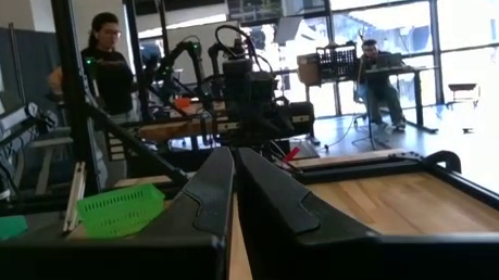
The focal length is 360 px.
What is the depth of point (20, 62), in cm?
360.5
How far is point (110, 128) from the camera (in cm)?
78.2
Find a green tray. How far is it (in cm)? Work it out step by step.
Location: (115, 212)
Endpoints: (81, 221), (162, 203)
Apparent size = sqrt((162 - 81)^2 + (221 - 203)^2) = 83 px
True size: about 15.6 cm
Distance from the camera = focal length * true size / apparent size = 360 * 15.6 / 83 = 67.7 cm
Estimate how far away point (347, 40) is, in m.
4.49
